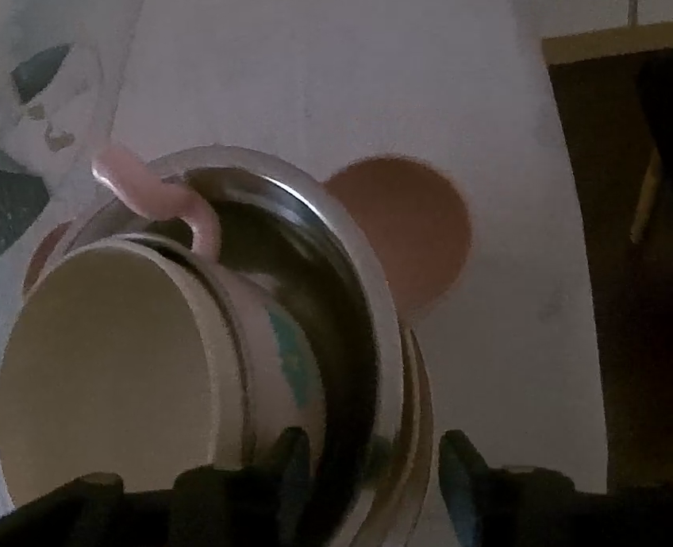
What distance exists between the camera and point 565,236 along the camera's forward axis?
0.877 ft

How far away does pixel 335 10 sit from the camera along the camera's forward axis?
1.271 feet

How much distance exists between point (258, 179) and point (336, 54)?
203 millimetres

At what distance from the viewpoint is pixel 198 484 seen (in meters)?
0.091

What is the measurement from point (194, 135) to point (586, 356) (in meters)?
0.283

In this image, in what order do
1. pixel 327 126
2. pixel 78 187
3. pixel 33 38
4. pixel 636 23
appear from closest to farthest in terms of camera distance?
pixel 327 126 < pixel 78 187 < pixel 33 38 < pixel 636 23

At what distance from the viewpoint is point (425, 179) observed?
231 mm

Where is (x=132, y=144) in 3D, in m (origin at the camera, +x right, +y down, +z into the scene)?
(-0.149, -0.094, 0.407)

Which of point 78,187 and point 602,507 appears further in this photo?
point 78,187

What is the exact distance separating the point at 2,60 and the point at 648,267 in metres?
1.038

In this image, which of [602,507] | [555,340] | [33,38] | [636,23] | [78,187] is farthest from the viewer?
[636,23]

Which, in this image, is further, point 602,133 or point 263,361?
point 602,133

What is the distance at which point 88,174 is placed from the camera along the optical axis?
414 millimetres

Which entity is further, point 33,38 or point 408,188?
point 33,38

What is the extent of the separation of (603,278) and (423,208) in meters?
0.868

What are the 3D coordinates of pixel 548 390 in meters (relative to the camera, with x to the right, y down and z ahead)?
(0.093, 0.051, 0.243)

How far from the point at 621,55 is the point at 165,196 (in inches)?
48.90

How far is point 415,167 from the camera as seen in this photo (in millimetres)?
234

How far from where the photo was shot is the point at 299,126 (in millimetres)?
354

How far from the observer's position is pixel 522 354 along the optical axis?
0.254 metres

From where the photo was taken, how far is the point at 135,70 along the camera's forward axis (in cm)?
44.5

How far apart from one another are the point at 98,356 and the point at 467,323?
0.164 m

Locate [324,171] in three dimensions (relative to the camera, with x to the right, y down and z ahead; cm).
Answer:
(-0.7, -5.8, 33.3)
